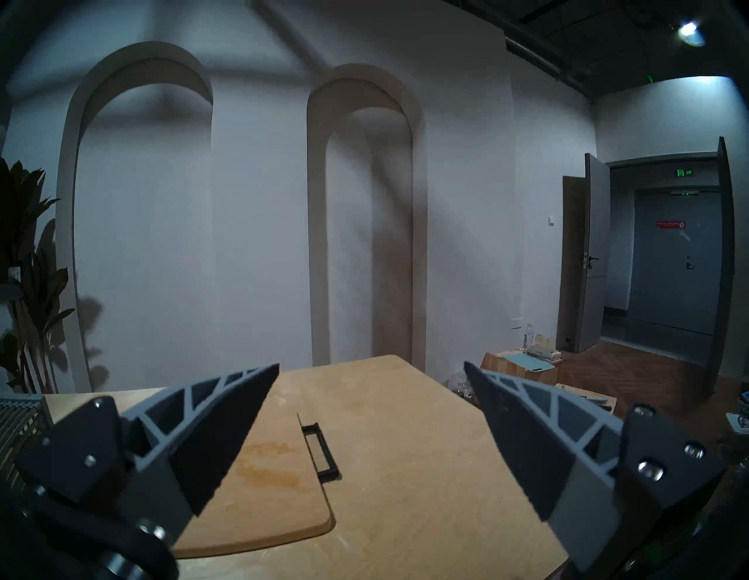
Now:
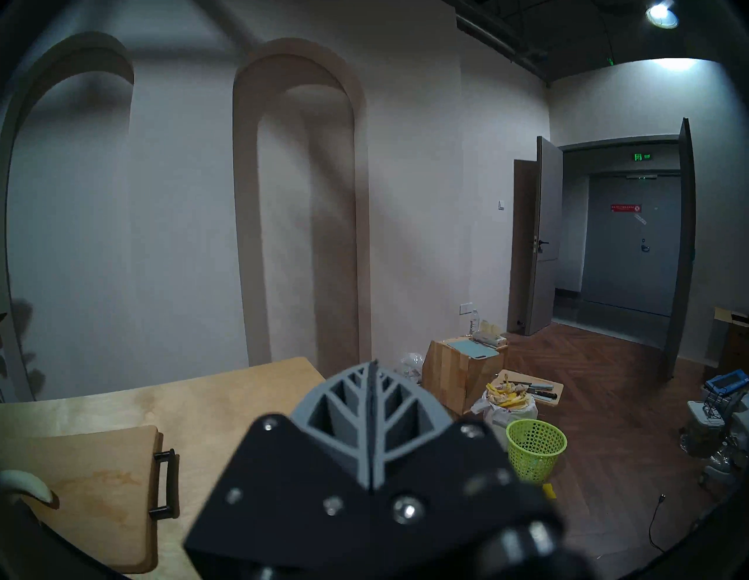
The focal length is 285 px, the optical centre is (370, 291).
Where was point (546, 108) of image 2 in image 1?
[592, 126]
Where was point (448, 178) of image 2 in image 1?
[501, 194]
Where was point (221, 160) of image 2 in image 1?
[297, 177]
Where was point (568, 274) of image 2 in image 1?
[615, 292]
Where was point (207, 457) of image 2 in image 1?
[348, 429]
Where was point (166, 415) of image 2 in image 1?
[293, 398]
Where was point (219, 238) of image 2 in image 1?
[293, 249]
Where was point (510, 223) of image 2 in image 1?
[560, 238]
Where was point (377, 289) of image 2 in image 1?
[432, 301]
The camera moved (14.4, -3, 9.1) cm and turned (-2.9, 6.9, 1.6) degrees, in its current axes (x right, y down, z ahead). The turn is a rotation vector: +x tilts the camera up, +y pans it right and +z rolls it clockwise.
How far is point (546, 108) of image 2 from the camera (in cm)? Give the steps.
Match in image 1: (592, 126)
Lens distortion: too large to triangulate
Estimated depth: about 310.9 cm
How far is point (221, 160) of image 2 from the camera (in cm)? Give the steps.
Match in image 1: (297, 177)
Lens distortion: too large to triangulate
Estimated depth: about 132.7 cm
